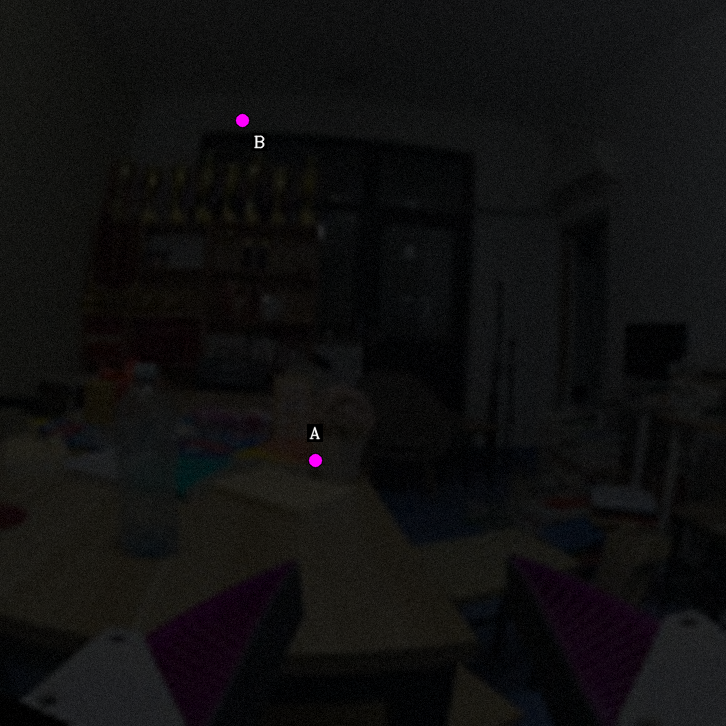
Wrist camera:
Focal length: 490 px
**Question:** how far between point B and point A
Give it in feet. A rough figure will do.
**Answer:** Estimated: 12 ft.

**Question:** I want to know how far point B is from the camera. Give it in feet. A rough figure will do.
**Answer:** About 12 ft.

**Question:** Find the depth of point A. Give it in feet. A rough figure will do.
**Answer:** It's about 3 ft away.

